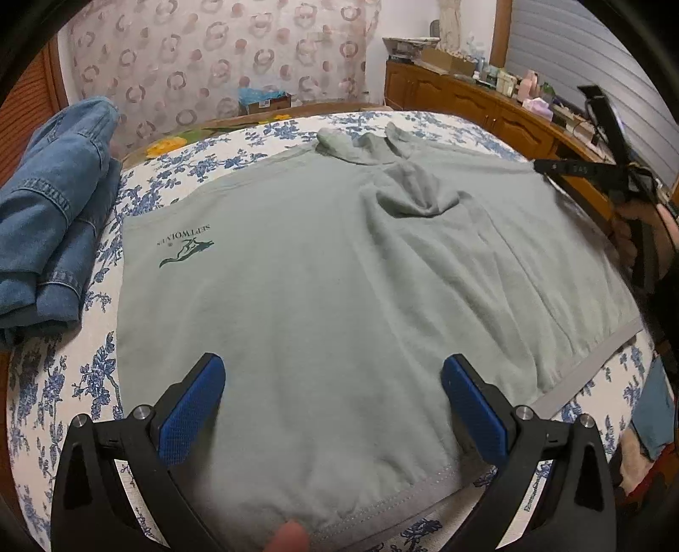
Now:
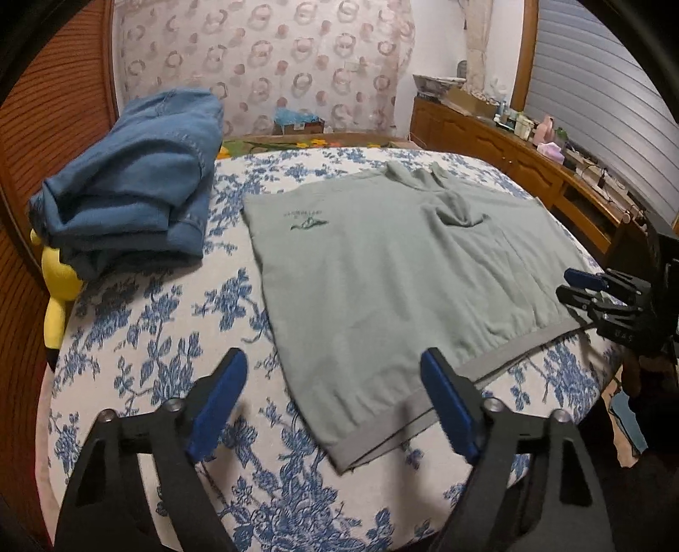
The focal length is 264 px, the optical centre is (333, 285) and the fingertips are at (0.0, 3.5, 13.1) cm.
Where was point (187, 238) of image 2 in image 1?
[56, 303]
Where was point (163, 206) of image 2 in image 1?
[25, 276]
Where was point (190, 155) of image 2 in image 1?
[44, 202]
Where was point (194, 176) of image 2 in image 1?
[52, 226]
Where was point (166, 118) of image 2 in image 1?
[41, 152]
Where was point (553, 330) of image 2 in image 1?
[564, 391]
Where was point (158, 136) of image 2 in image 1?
[9, 195]
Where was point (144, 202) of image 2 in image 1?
[7, 278]
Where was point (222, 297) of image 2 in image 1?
[92, 374]
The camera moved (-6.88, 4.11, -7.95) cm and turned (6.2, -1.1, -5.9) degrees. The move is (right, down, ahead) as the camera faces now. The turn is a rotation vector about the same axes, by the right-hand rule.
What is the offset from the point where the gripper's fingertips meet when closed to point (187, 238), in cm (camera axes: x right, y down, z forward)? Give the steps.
In image 1: (56, 303)
Lens distortion: too large to triangulate
Depth ≈ 18.0 cm
Right of the camera ≈ -11.3 cm
Down from the camera ≈ -3.7 cm
From the fingertips = (right, down, depth) - fingertips = (-11.3, -3.7, 18.0) - (0.0, 3.5, 13.1) = (-11.3, -7.2, 4.9) cm
Would closing now pinch that exact spot? no
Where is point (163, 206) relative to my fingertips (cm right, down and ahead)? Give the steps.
In image 1: (25, 276)
Lens distortion: too large to triangulate
Depth ≈ 15.9 cm
Right of the camera ≈ -12.6 cm
Down from the camera ≈ -5.9 cm
From the fingertips = (right, down, depth) - fingertips = (-12.6, -5.9, 15.9) - (0.0, 3.5, 13.1) = (-12.6, -9.4, 2.8) cm
Would closing now pinch that exact spot? no
